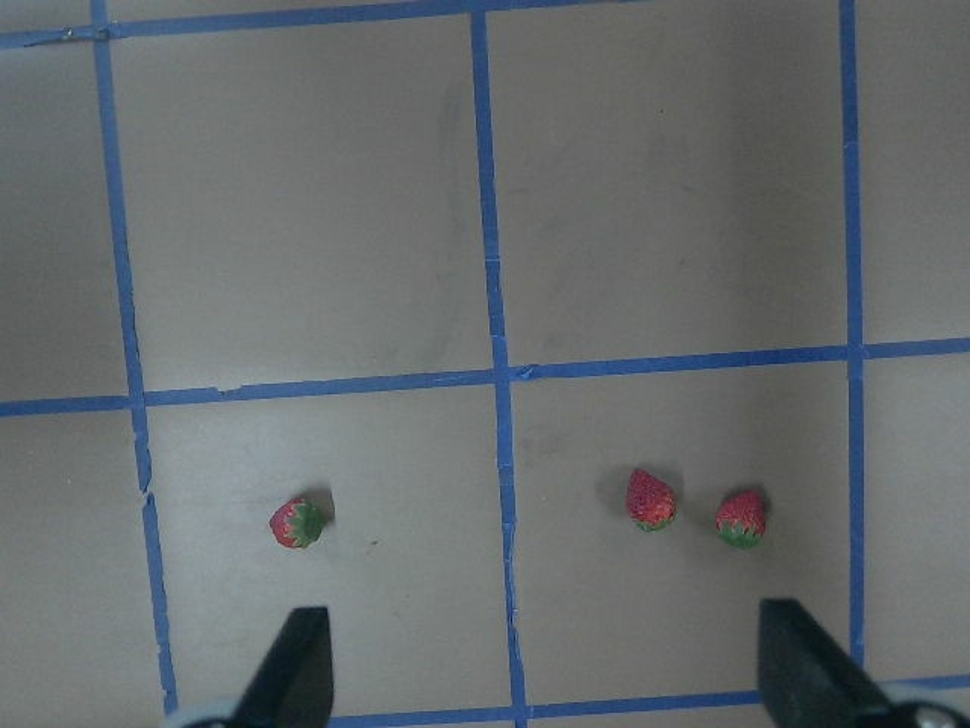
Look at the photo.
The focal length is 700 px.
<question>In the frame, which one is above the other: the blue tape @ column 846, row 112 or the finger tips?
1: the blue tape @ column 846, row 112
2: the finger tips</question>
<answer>1</answer>
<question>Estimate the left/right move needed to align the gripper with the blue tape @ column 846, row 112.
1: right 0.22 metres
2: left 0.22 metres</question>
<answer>1</answer>
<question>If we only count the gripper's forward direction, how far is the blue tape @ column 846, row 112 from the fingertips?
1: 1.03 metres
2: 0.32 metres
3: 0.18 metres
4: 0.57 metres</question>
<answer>2</answer>
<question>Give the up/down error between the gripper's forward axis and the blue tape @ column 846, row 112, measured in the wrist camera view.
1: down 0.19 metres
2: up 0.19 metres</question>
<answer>2</answer>
